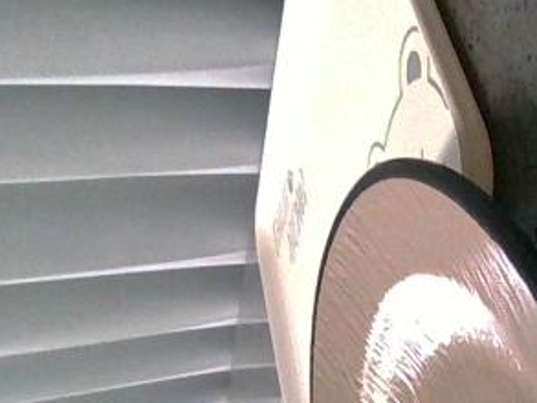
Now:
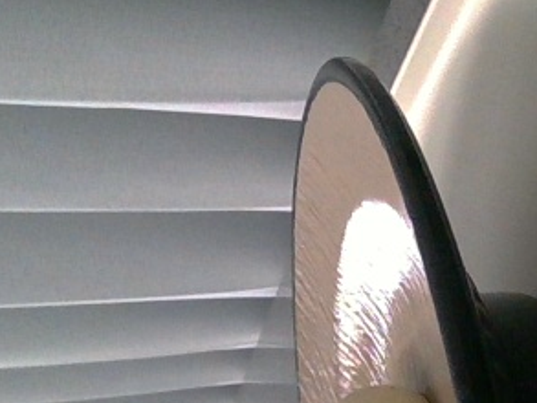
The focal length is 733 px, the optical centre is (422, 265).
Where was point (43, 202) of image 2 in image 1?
[60, 170]
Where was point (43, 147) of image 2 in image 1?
[58, 125]
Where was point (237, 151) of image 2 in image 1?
[199, 118]
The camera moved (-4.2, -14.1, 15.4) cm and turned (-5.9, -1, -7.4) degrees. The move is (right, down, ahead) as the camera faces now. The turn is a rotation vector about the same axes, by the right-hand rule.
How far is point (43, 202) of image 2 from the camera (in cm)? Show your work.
Match in image 1: (60, 170)
Lens distortion: small
With the camera's turn undone = (60, 170) rotated by (5.9, 1, 7.4) degrees = (88, 47)
Shift in y = 47 - 202 = -155 px
Pixels from centre = 47 - 265 = -218 px
Depth = (focal length · move down - pixels from centre · move ahead) / shift = (733 · (-14.1) - (-218) · 15.4) / (-155) = (-10335.3 - (-3357.2)) / (-155) = -6978.1 / (-155) = 45.0 cm
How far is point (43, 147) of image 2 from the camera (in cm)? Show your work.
Match in image 1: (58, 125)
Lens distortion: small
With the camera's turn undone = (58, 125) rotated by (5.9, 1, 7.4) degrees = (90, 0)
Shift in y = 0 - 147 = -147 px
Pixels from centre = 0 - 265 = -265 px
Depth = (focal length · move down - pixels from centre · move ahead) / shift = (733 · (-14.1) - (-265) · 15.4) / (-147) = (-10335.3 - (-4081)) / (-147) = -6254.3 / (-147) = 42.5 cm
